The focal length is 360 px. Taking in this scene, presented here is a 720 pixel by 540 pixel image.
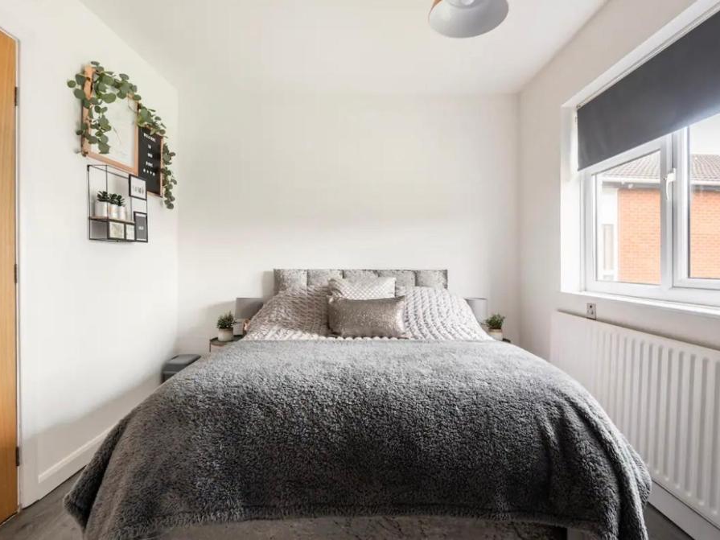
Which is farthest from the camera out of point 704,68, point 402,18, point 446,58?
point 446,58

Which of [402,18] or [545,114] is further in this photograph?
[545,114]

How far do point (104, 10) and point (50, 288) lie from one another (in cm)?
154

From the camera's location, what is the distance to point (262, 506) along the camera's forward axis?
0.99m

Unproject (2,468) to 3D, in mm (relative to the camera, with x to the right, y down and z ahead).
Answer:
(-1495, 831, 1520)

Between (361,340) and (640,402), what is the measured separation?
1.31m

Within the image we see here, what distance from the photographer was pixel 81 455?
193cm

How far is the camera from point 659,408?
148 centimetres

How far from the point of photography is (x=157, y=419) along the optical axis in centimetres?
105

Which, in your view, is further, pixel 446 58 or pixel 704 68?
pixel 446 58

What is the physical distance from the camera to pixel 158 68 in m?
2.58

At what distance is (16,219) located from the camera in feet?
5.22

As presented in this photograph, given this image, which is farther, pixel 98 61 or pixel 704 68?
pixel 98 61

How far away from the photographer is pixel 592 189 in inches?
89.2

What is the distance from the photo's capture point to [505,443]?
1004 mm

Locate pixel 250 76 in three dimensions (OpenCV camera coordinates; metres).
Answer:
(-0.80, -1.43, 2.64)

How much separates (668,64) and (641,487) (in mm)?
1776

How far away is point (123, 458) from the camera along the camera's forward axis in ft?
3.34

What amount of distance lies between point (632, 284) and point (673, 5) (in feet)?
4.21

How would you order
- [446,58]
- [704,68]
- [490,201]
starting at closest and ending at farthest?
[704,68]
[446,58]
[490,201]

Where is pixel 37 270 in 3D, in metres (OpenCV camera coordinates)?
(-1.49, 0.00, 1.68)

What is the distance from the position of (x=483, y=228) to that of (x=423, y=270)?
2.02 feet

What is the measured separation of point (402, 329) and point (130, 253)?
1.82 metres
